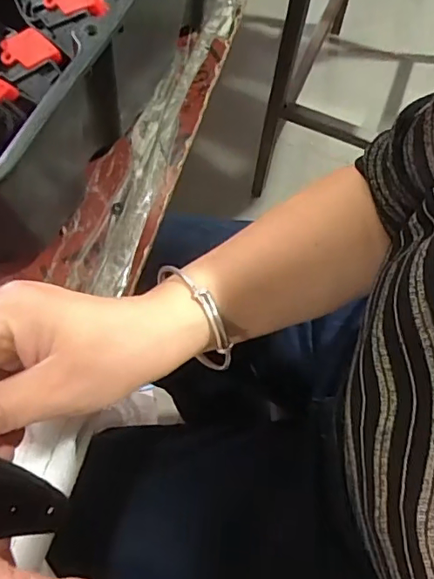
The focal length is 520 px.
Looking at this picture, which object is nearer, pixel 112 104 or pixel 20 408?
pixel 20 408

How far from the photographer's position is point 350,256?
12.70 inches

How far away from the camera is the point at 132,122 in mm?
445

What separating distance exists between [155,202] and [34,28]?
0.513ft

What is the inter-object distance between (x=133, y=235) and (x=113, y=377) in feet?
0.626

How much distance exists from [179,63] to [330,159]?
92.5 cm

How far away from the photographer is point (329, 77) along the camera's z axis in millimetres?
1369

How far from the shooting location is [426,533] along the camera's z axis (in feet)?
0.698

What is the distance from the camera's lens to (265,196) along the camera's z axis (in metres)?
1.421

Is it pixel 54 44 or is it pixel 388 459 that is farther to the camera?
pixel 54 44

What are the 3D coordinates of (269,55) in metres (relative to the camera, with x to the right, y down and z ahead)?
(0.127, -0.566, 1.270)

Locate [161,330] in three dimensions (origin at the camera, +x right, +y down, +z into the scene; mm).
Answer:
(-27, 20, 255)

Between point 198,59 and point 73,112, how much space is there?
6.42 inches

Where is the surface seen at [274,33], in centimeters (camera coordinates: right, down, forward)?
(15.3, -69.0, 141.6)

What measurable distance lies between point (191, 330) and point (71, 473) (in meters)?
0.157

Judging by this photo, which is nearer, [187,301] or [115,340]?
[115,340]

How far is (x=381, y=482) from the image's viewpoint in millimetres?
246

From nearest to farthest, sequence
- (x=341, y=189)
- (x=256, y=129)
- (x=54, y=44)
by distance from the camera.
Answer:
(x=341, y=189) → (x=54, y=44) → (x=256, y=129)

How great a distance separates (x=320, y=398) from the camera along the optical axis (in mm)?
468

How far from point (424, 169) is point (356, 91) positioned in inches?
48.21

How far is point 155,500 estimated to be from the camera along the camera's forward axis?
0.457m

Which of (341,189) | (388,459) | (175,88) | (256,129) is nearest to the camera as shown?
(388,459)

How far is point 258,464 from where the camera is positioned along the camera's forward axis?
1.538 ft
